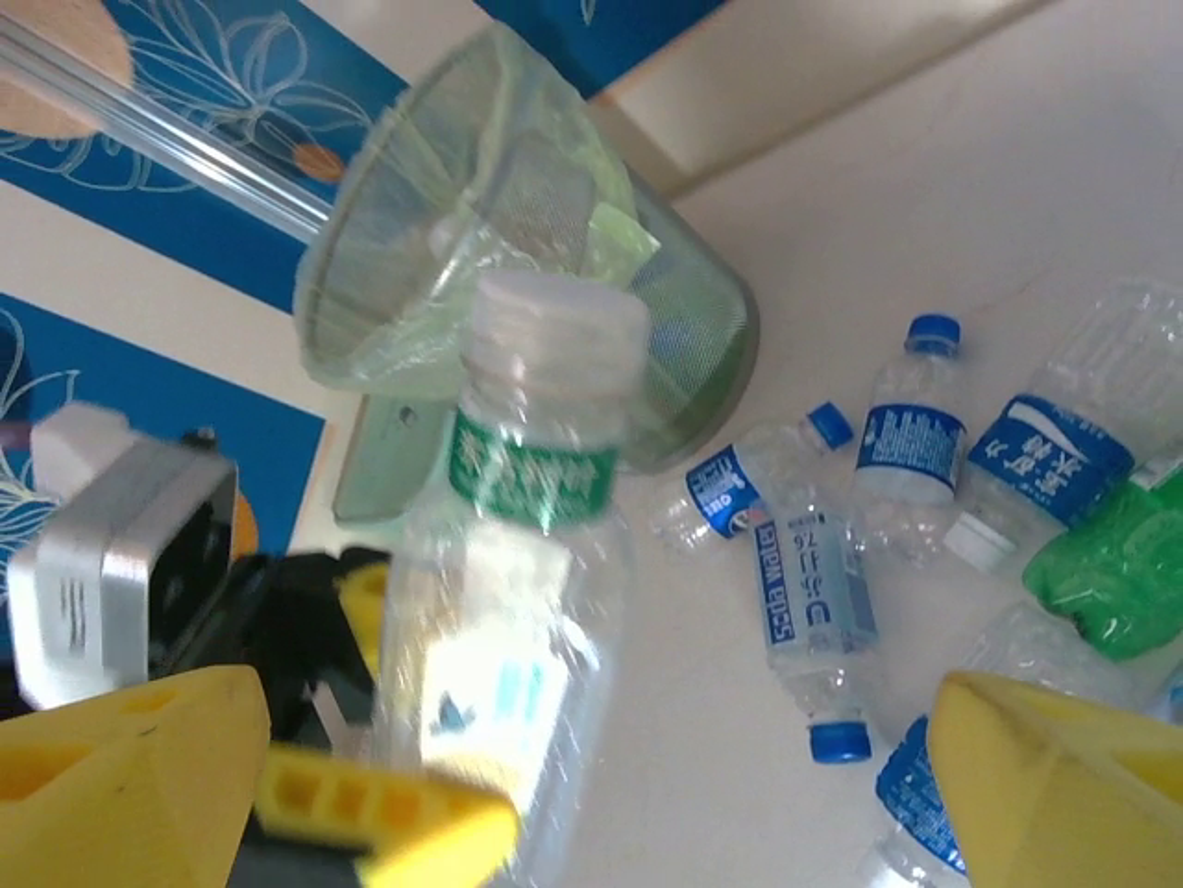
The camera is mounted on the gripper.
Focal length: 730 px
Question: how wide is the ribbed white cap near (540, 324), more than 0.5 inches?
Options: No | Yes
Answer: Yes

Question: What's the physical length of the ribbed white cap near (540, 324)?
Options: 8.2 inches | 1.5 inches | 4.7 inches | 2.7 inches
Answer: 1.5 inches

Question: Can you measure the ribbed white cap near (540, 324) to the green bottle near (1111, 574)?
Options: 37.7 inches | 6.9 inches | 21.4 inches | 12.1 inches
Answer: 12.1 inches

